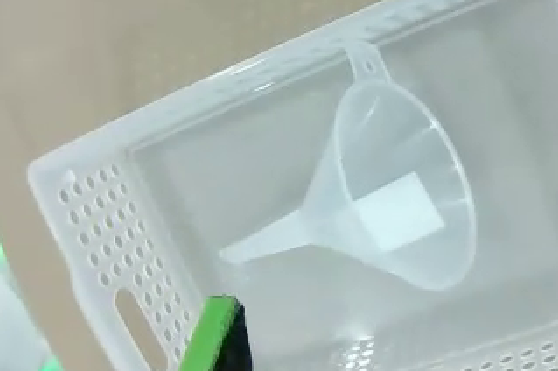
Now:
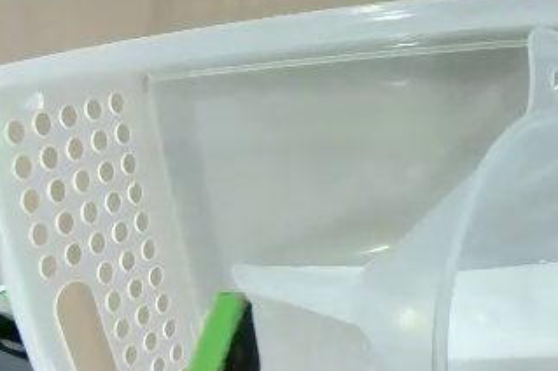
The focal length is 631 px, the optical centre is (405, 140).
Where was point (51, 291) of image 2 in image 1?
[110, 294]
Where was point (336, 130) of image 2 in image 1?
[258, 143]
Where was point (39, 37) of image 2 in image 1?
[36, 151]
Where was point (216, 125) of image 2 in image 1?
[182, 166]
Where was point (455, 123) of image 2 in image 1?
[325, 115]
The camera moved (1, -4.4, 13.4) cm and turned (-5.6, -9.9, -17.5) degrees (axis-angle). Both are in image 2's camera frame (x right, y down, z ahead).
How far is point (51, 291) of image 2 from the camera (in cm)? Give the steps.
Same point in image 1: (110, 294)
Lens distortion: too large to triangulate
Estimated depth ≈ 19.3 cm
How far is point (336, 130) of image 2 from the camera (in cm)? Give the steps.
Same point in image 1: (258, 143)
Lens distortion: small
Without the rotation = (258, 143) rotated by (5.6, 9.9, 17.5) degrees = (382, 55)
Disparity in y = 55 − 130 = -75 px
Pixels from centre = 55 − 140 = -85 px
Depth = (focal length × move down − pixels from centre × move ahead) / disparity = (631 × (-4.4) − (-85) × 13.4) / (-75) = (-2776.4 − (-1139)) / (-75) = -1637.4 / (-75) = 21.8 cm
